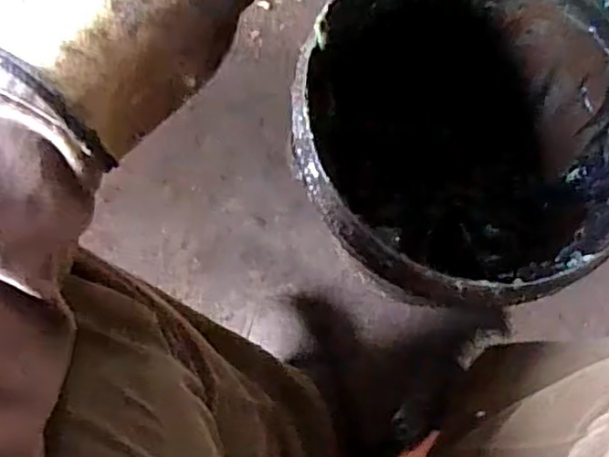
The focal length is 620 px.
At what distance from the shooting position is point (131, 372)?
0.36 metres

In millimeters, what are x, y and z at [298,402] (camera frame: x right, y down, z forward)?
(-5, 176, 625)

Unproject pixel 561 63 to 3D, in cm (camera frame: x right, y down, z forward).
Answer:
(25.3, -16.2, 60.1)

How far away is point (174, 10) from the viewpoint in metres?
0.27

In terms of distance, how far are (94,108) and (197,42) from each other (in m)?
0.05

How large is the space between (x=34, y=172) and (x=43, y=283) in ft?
0.14

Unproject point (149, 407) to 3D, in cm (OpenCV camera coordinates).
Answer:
(-8.4, 10.1, 36.1)

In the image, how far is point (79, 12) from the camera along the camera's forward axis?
252 millimetres

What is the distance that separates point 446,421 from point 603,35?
0.40 m

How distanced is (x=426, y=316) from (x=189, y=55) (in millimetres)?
564

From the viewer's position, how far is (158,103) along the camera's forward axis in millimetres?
296

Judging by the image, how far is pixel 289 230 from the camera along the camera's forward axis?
0.81 meters

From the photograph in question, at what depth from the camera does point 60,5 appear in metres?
0.25

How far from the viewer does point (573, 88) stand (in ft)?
1.98

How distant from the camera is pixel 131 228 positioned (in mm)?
827

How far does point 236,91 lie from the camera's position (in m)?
0.85

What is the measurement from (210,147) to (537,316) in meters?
0.49
